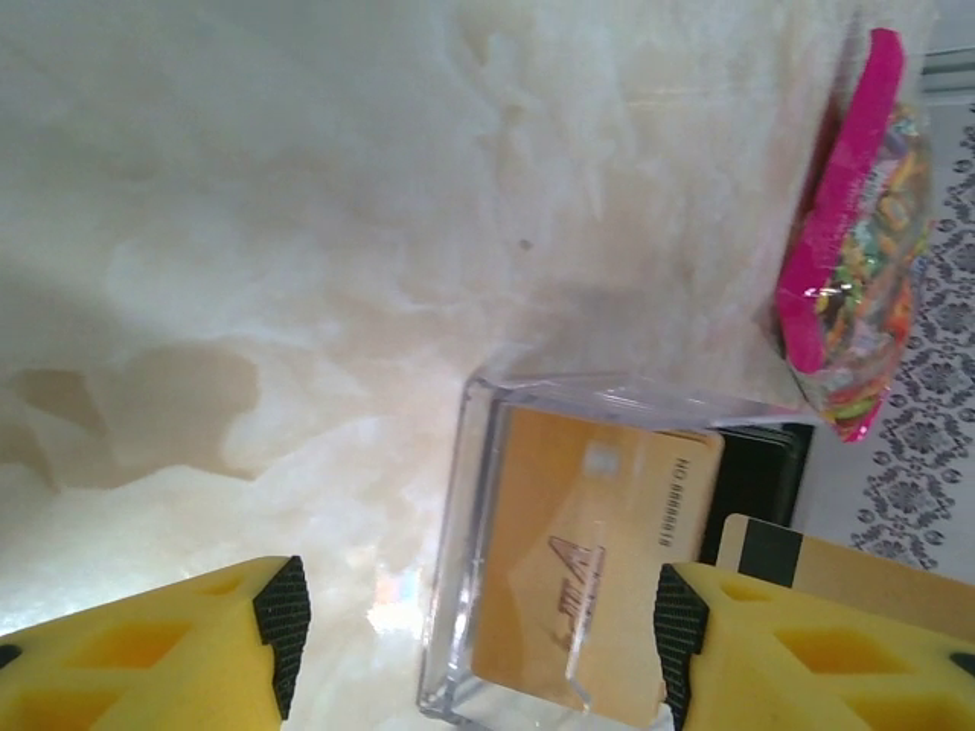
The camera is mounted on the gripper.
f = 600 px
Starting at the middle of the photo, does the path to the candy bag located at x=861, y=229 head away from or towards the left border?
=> Away from
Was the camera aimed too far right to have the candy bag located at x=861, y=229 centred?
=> No
